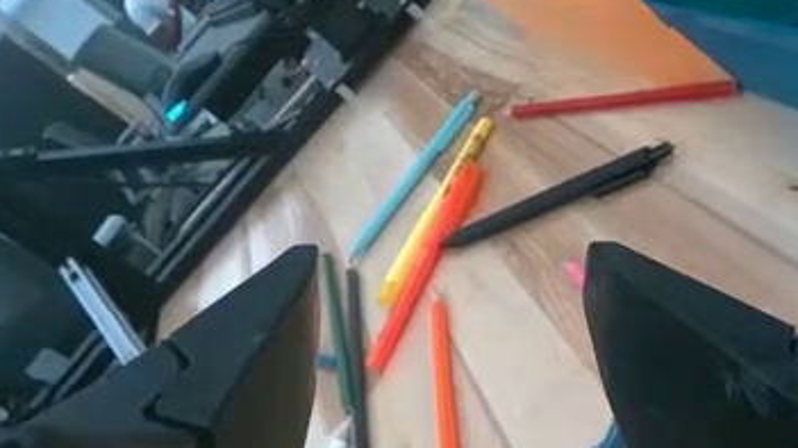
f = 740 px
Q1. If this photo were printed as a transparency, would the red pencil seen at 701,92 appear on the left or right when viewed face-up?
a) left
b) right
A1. b)

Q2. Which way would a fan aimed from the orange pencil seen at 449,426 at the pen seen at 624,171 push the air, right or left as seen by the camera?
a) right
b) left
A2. a)

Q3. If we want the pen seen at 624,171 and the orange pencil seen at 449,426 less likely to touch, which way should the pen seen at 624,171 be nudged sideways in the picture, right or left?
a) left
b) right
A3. b)

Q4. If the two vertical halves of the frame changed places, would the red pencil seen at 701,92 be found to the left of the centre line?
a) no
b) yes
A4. b)

